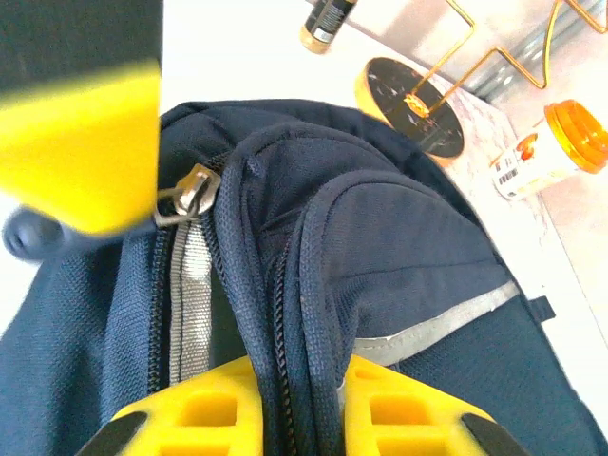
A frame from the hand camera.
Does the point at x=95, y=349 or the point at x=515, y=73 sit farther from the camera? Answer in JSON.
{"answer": "point at x=515, y=73"}
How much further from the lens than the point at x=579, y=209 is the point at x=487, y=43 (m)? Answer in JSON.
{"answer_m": 0.112}
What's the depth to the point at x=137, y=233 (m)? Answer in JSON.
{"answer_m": 0.088}
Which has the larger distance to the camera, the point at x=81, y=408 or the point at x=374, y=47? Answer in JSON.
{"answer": "point at x=374, y=47"}
